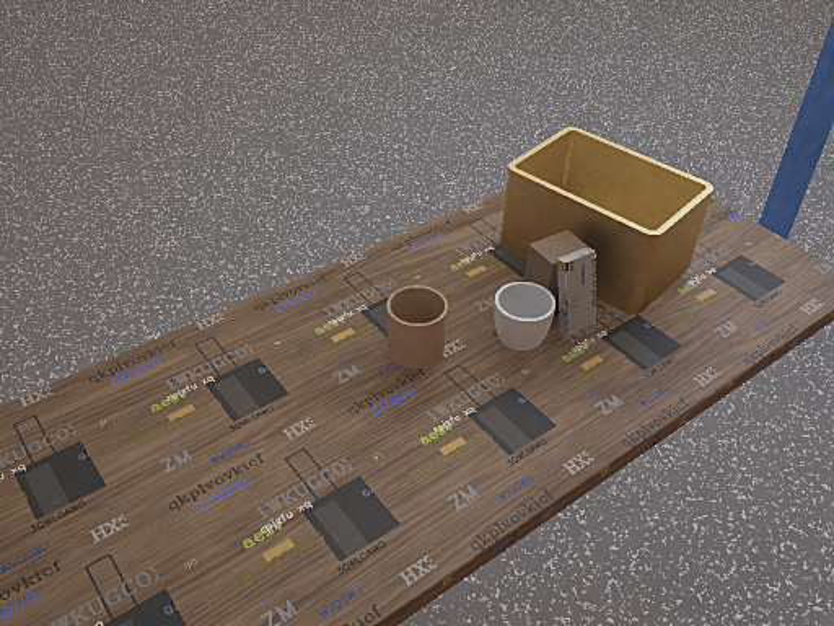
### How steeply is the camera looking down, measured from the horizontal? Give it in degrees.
about 42 degrees

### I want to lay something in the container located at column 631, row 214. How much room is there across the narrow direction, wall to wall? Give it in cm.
about 14.9 cm

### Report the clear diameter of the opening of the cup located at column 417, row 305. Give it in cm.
about 6.9 cm

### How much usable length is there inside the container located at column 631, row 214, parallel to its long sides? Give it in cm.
about 22.7 cm

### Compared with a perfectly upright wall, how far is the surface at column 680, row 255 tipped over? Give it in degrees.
about 0 degrees

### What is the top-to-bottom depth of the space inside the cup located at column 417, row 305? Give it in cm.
about 6.8 cm

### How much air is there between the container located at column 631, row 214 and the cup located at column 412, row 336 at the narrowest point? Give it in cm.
about 21.5 cm

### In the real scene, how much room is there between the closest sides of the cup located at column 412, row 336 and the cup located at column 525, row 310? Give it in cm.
about 6.6 cm

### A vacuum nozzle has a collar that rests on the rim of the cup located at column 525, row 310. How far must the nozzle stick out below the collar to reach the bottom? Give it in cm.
about 5.3 cm

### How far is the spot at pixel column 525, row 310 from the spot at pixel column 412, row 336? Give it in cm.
about 18.5 cm

